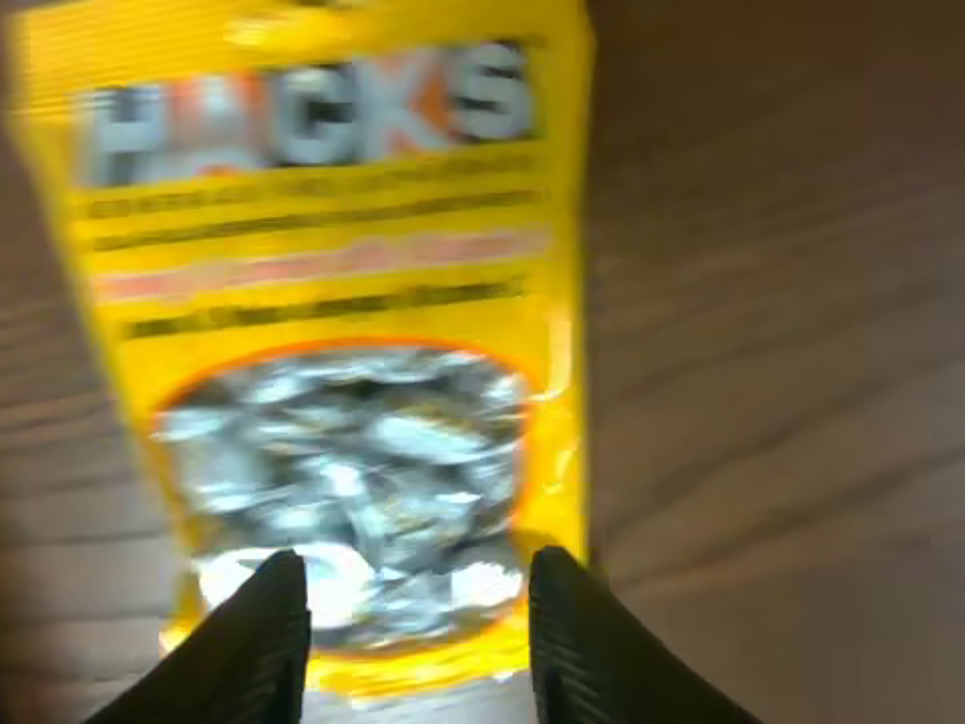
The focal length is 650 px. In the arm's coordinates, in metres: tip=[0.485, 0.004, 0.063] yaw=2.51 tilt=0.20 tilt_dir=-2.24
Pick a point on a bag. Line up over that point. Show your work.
Bag: at (336, 302)
Spot straight below the gripper: (409, 477)
Gap right in the image ≈ -0.015 m
Gap up in the image ≈ 0.037 m
Image right, in the arm's axes = (cos(yaw), sin(yaw)) = (cos(2.51), sin(2.51)) = (-0.807, 0.590)
Image up, in the arm's axes = (-sin(yaw), cos(yaw)) = (-0.590, -0.807)
Move = gap right × image right + gap up × image up = -0.015 × (-0.807, 0.590) + 0.037 × (-0.590, -0.807) = (-0.010, -0.039) m
New position = tip + move = (0.485, 0.004) + (-0.010, -0.039) = (0.475, -0.035) m
Distance to move = √((-0.010)² + (-0.039)²) = 0.040 m
Lined up before the move (within 0.02 m)? 0.040 ≥ 0.02, so no
